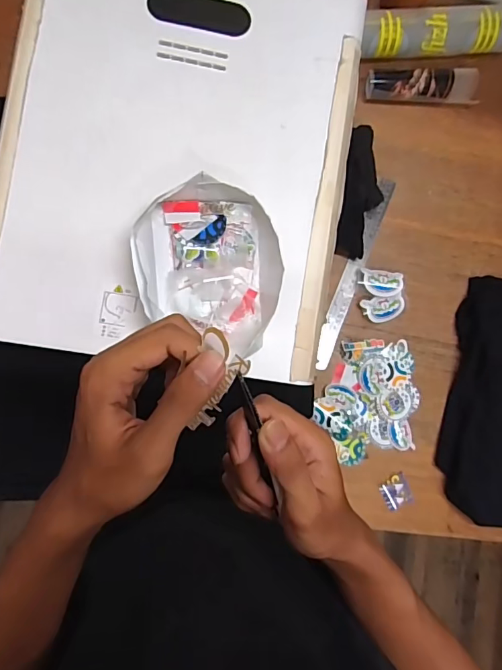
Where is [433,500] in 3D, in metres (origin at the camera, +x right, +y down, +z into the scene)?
(0.286, 0.260, 0.723)

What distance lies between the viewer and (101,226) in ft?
1.68

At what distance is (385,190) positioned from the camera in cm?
73.1

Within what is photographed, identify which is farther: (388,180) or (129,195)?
(388,180)

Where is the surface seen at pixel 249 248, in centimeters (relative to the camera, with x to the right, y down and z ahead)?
(-0.1, -10.1, 53.3)

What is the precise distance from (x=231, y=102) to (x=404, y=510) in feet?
2.08

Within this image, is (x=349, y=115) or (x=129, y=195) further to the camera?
(x=349, y=115)

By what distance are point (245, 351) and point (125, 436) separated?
28.8 centimetres

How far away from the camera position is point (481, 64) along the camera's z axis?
0.77 m

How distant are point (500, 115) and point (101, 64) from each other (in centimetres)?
64.5

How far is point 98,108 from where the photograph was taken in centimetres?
51.1

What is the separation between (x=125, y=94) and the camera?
521 mm

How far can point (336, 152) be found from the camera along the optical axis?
1.844ft

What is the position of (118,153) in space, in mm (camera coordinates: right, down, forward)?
(-147, -201, 511)

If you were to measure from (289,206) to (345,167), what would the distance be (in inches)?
3.69

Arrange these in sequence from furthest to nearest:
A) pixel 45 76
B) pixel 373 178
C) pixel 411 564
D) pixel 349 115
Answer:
pixel 411 564 → pixel 373 178 → pixel 349 115 → pixel 45 76

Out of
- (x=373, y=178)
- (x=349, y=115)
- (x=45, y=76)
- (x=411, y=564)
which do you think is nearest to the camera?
(x=45, y=76)

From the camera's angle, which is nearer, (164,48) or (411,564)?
(164,48)

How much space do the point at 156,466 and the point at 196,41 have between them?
0.52 meters

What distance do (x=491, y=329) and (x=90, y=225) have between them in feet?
1.95

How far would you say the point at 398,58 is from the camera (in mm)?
729

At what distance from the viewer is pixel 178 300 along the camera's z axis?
0.51 meters

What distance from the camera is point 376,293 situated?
71.3 centimetres
